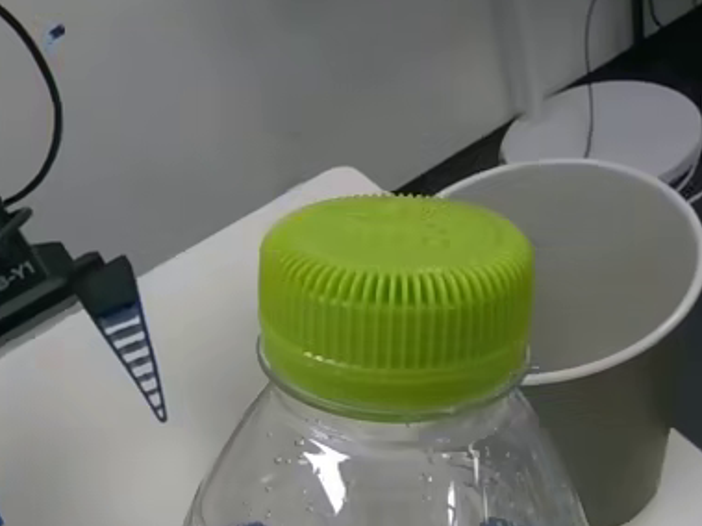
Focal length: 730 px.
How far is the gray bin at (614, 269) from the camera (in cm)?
52.3
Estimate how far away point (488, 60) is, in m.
2.158
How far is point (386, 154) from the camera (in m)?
2.154
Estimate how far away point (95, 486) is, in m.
0.742
